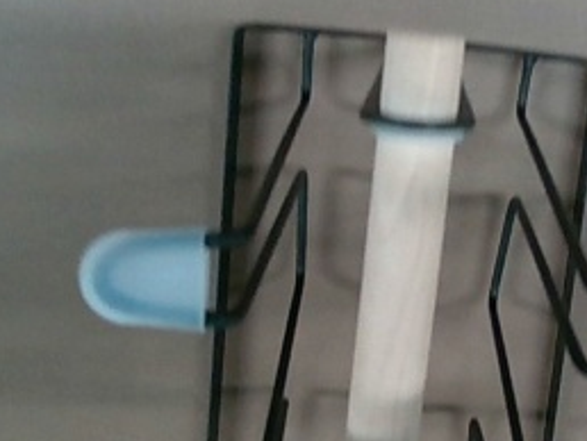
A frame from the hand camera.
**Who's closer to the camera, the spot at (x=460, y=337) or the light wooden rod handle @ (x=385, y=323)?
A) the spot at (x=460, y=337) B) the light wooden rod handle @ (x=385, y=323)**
B)

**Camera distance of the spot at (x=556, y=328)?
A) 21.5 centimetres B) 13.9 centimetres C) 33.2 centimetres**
C)

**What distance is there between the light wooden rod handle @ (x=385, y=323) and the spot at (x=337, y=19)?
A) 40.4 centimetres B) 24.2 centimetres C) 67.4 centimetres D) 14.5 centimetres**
D)

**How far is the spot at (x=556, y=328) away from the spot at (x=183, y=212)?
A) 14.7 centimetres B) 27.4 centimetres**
A)

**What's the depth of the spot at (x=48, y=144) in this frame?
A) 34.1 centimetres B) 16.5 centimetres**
A)

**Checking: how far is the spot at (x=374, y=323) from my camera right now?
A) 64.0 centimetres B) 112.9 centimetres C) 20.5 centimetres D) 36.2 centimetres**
C)

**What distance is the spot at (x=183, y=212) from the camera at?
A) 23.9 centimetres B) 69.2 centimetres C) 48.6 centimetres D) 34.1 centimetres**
D)

